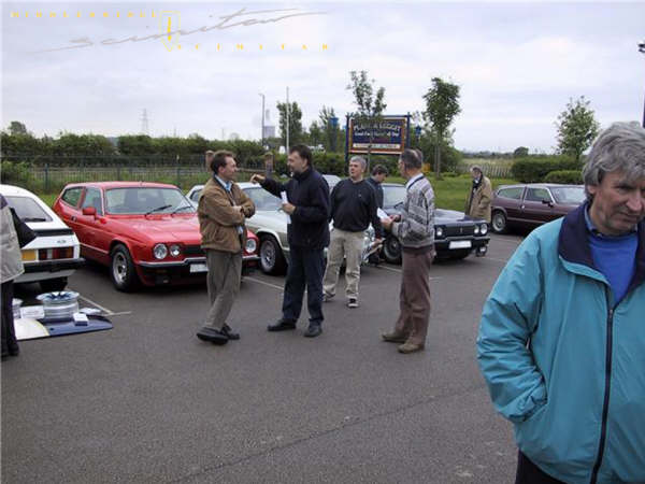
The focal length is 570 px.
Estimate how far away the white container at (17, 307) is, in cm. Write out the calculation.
Endpoints: (17, 298), (16, 318)
True size ≈ 23.3 cm
Apparent size = √((17 − 16)² + (318 − 298)²) = 20 px
Depth = focal length × true size ÷ apparent size = 570 × 23.3 ÷ 20 = 664.0 cm
